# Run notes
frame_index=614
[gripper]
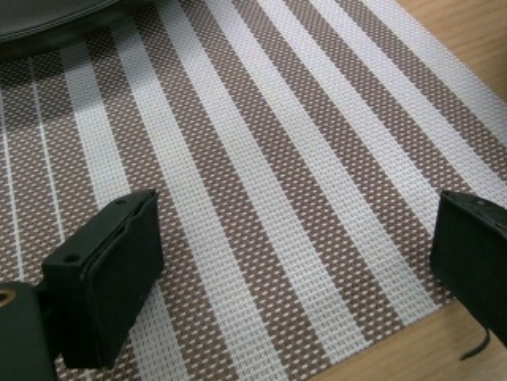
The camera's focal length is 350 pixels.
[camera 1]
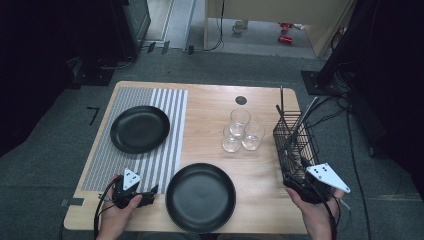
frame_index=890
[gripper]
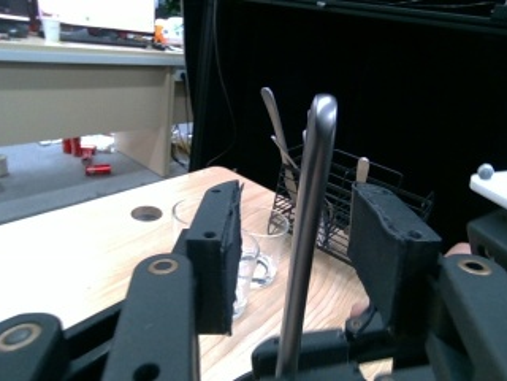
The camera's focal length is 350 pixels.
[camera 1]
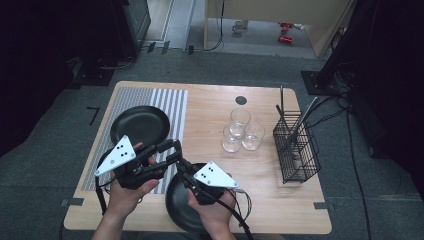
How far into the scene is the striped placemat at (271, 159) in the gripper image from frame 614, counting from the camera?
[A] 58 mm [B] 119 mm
B
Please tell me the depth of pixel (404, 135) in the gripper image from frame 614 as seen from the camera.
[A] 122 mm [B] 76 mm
A
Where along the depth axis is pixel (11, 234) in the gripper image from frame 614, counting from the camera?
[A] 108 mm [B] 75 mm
A
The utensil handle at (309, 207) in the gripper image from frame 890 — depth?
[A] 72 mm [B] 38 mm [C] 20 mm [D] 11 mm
A
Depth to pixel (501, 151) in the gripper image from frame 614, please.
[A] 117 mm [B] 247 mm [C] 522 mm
A
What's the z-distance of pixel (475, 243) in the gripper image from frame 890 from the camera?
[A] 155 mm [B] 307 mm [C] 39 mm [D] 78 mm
A
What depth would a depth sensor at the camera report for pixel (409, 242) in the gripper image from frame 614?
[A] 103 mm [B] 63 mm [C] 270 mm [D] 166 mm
A
